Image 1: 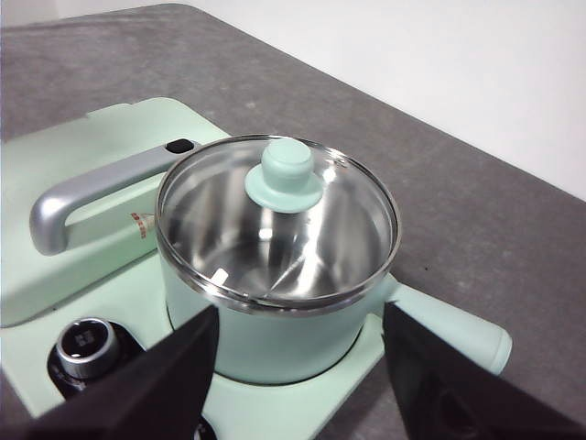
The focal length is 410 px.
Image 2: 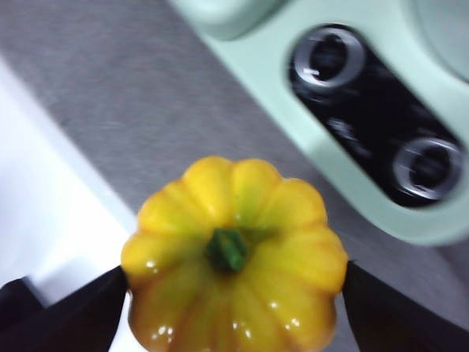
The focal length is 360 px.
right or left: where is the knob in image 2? right
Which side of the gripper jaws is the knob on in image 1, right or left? left
